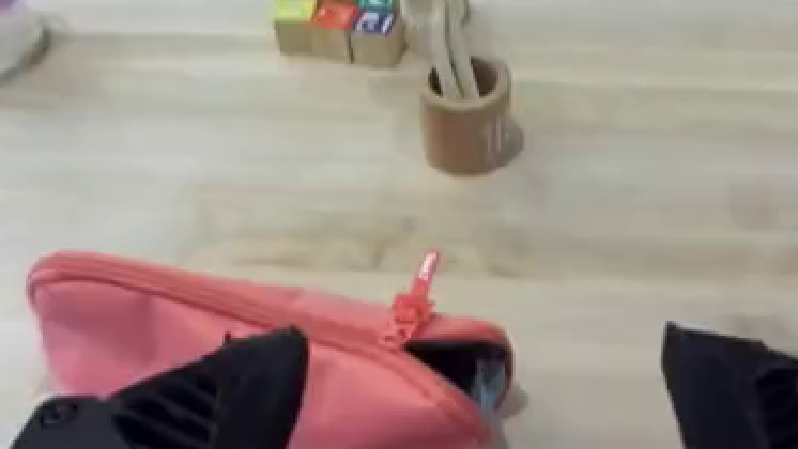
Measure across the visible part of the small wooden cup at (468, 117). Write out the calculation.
True size ~ 5.4 cm
Opposite edges: (422, 126), (508, 110)
Size in the image = sqrt((508 - 422)**2 + (126 - 110)**2) = 87 px
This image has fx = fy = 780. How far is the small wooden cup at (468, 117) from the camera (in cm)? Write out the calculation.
Distance from the camera = focal length * true size / size in the image = 780 * 5.4 / 87 = 48.4 cm
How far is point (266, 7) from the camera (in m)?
0.63
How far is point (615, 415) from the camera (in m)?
0.40
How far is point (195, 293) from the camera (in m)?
0.35
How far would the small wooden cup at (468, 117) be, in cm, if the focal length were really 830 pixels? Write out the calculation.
Distance from the camera = focal length * true size / size in the image = 830 * 5.4 / 87 = 51.5 cm
